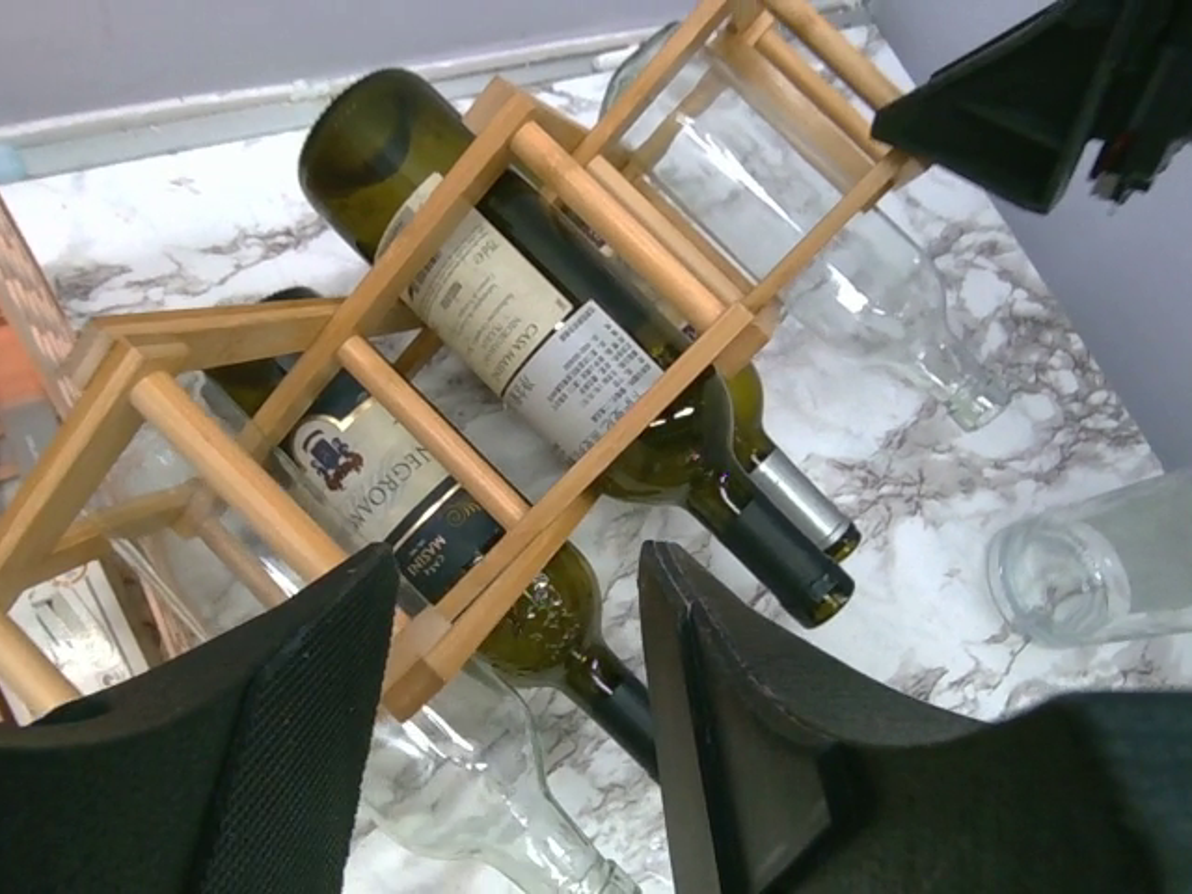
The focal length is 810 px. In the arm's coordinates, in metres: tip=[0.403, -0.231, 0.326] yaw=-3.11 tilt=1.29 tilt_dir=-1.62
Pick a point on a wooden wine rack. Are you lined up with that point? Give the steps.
Wooden wine rack: at (138, 349)
Spot straight below the gripper: (449, 633)
Offset right in the picture ≈ -0.086 m
Offset up in the picture ≈ 0.067 m
Picture right, in the arm's axes = (cos(yaw), sin(yaw)) = (cos(-3.11), sin(-3.11)) = (-1.000, -0.032)
Picture up, in the arm's axes = (-sin(yaw), cos(yaw)) = (0.032, -1.000)
Move = offset right * picture right + offset up * picture up = -0.086 * (-1.000, -0.032) + 0.067 * (0.032, -1.000) = (0.088, -0.064) m
Target = tip + move = (0.403, -0.231) + (0.088, -0.064) = (0.491, -0.295) m
Distance to move = sqrt(0.088^2 + (-0.064)^2) = 0.109 m
Lined up (within 0.02 m)? 0.109 >= 0.02, so no
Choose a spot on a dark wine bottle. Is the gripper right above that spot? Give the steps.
Dark wine bottle: at (522, 298)
Spot straight below the gripper: (449, 633)
Offset right in the picture ≈ 0.029 m
Offset up in the picture ≈ 0.137 m
Picture right, in the arm's axes = (cos(yaw), sin(yaw)) = (cos(-3.11), sin(-3.11)) = (-1.000, -0.032)
Picture up, in the arm's axes = (-sin(yaw), cos(yaw)) = (0.032, -1.000)
Move = offset right * picture right + offset up * picture up = 0.029 * (-1.000, -0.032) + 0.137 * (0.032, -1.000) = (-0.025, -0.138) m
Target = tip + move = (0.403, -0.231) + (-0.025, -0.138) = (0.378, -0.369) m
Distance to move = sqrt((-0.025)^2 + (-0.138)^2) = 0.140 m
Lined up (within 0.02 m)? 0.140 >= 0.02, so no
